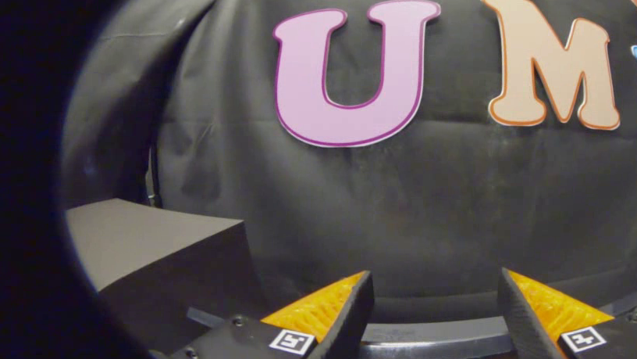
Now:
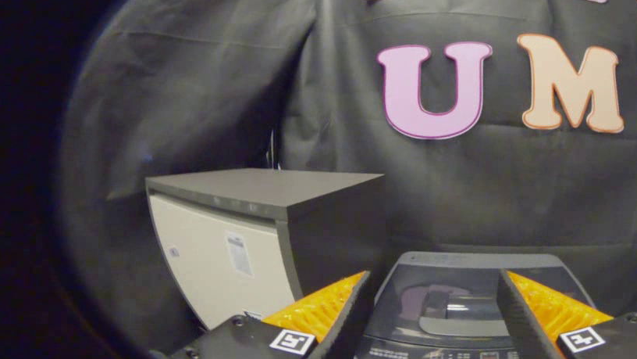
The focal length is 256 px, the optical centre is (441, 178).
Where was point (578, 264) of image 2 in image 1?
hidden
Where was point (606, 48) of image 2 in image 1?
[595, 23]
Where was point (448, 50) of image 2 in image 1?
[373, 11]
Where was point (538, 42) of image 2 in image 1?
[509, 3]
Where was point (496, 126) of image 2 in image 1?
[445, 123]
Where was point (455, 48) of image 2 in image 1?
[384, 9]
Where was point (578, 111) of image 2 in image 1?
[568, 100]
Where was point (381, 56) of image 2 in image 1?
[279, 29]
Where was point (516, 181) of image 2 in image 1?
[478, 207]
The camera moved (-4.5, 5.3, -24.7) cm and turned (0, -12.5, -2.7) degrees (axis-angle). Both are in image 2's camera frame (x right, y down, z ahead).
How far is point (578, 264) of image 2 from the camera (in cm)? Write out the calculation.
In image 1: hidden, so can't triangulate
Depth by eye ≈ 68.1 cm
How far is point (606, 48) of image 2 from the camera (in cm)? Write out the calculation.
In image 1: (595, 23)
Lens distortion: too large to triangulate
Depth by eye ≈ 58.3 cm
